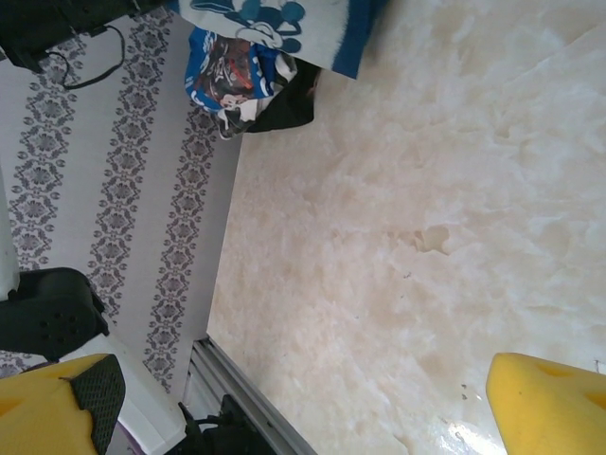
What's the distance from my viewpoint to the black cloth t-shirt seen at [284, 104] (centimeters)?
55.8 cm

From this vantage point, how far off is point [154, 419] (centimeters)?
46.6 cm

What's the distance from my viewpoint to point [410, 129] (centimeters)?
39.4 cm

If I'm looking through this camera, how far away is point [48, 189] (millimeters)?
660 mm

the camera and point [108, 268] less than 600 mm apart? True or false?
false

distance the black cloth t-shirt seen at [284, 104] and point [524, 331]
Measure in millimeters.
433 mm

